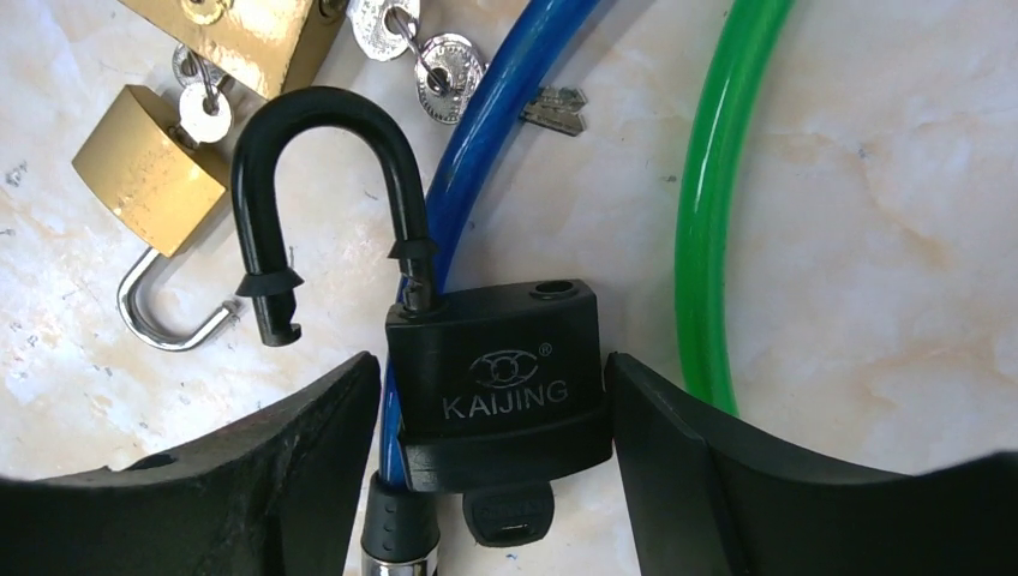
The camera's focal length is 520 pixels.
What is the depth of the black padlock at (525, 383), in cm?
12.8
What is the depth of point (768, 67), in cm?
12.4
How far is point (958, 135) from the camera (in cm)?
12.4
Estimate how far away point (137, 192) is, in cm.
14.2
